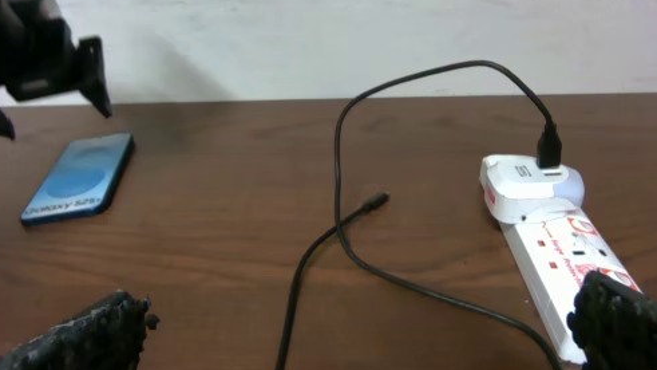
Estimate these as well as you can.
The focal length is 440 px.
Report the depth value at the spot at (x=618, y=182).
The spot at (x=618, y=182) has a depth from the camera of 40.5cm.
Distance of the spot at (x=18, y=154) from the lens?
In this image, the depth of the spot at (x=18, y=154) is roughly 52.6cm.
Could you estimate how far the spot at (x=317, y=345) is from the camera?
The range from the camera to the spot at (x=317, y=345) is 28.5cm.
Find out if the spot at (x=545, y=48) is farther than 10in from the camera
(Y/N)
Y
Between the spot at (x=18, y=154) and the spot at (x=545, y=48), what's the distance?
The spot at (x=18, y=154) and the spot at (x=545, y=48) are 67.0cm apart.
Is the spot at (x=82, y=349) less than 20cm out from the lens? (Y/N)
Y
